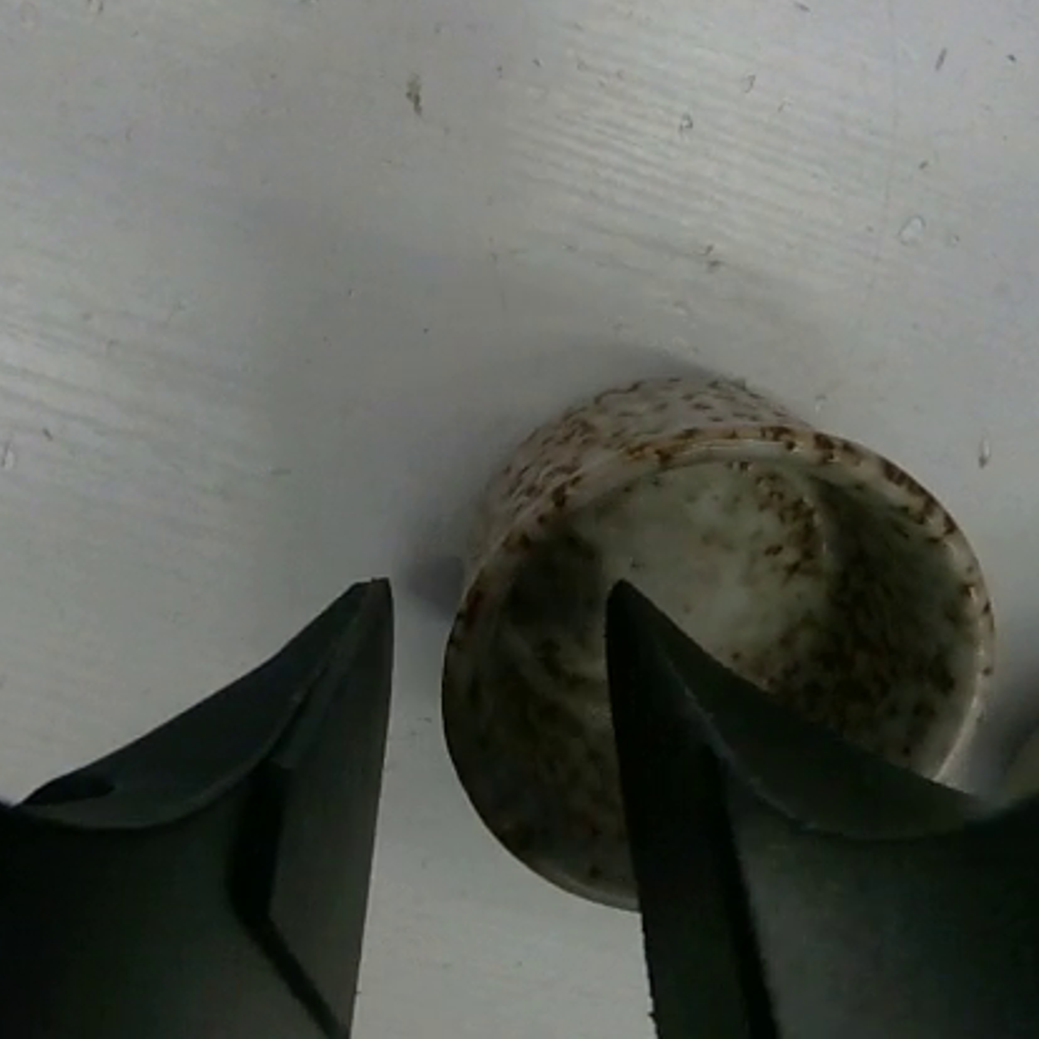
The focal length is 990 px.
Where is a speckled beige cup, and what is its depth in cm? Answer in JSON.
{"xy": [791, 548], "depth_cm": 15.7}
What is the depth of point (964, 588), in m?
0.124
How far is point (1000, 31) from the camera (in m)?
0.140
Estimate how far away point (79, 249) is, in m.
0.141
